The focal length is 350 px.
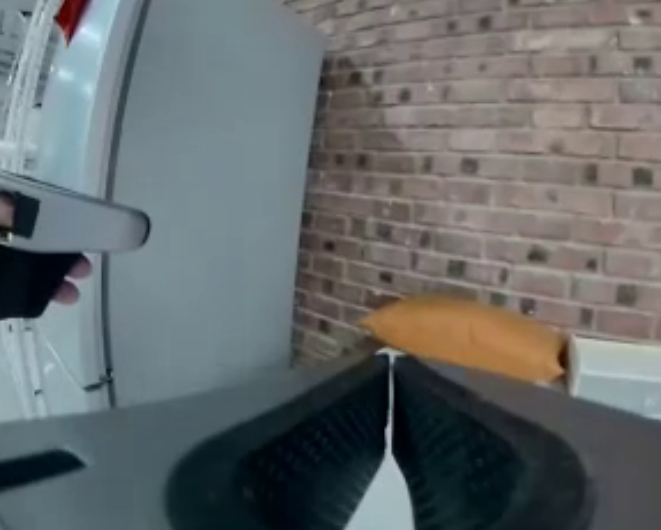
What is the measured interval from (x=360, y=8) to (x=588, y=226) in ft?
2.794

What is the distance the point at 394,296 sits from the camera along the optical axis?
86.4 cm

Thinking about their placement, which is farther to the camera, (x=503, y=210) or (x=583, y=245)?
(x=503, y=210)

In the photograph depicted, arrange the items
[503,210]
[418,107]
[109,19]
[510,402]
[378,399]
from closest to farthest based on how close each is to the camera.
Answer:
[510,402], [378,399], [109,19], [503,210], [418,107]

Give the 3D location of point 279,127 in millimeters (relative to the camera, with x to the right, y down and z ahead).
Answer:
(-131, -325, 800)

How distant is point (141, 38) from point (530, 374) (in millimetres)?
860

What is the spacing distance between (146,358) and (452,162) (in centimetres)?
75.6

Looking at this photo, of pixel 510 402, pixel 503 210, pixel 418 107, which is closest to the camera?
pixel 510 402

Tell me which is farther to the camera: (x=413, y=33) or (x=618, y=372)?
(x=413, y=33)

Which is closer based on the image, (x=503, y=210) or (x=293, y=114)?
(x=503, y=210)

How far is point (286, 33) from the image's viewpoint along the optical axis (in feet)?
2.381

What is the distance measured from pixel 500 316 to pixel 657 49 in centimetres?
63.9

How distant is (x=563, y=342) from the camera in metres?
0.588

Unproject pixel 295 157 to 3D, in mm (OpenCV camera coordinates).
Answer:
(-95, -272, 872)

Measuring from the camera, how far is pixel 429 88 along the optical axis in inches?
28.96

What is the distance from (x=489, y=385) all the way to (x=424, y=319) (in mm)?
579

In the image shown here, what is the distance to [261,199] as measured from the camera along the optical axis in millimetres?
814

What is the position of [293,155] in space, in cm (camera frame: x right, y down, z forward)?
(-10.0, -27.5, 86.1)

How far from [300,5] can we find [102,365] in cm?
113.9

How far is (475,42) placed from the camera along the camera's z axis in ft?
2.125

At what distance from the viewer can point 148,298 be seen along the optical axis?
641mm

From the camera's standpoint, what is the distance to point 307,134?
0.884 m

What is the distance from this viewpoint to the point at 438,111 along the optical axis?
730 mm
